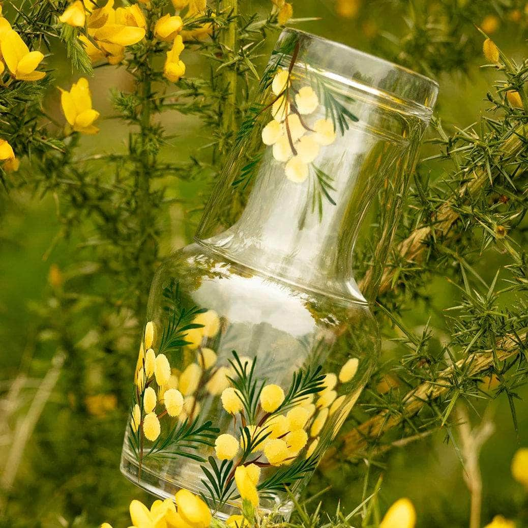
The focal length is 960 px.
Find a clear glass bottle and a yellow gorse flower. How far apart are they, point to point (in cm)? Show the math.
Clear glass bottle: pixel (276, 284), depth ≈ 35.1 cm
Yellow gorse flower: pixel (79, 108), depth ≈ 41.5 cm
Gap across the image ≈ 11.2 cm
Depth gap = 41.5 − 35.1 = 6.4 cm
Total distance = √(gap across the image² + depth gap²) = √(11.2² + 6.4²) = 12.9 cm
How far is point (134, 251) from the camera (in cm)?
48.0
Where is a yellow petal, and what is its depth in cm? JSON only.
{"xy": [120, 34], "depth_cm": 36.2}
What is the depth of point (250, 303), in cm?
34.7
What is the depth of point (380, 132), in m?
0.35
